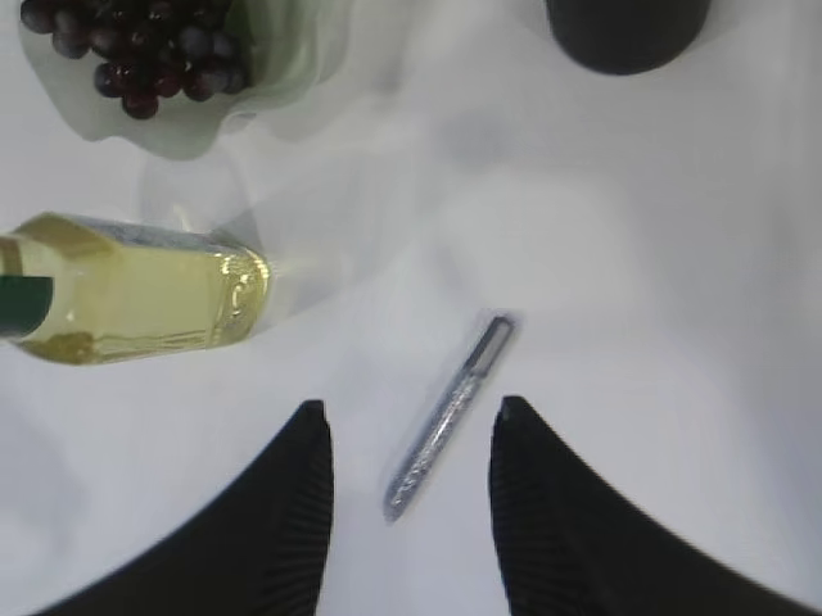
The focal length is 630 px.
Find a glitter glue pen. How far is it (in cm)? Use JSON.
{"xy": [450, 416], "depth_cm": 33.9}
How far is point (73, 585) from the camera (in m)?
0.425
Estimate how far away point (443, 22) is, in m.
0.354
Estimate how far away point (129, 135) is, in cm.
34.5
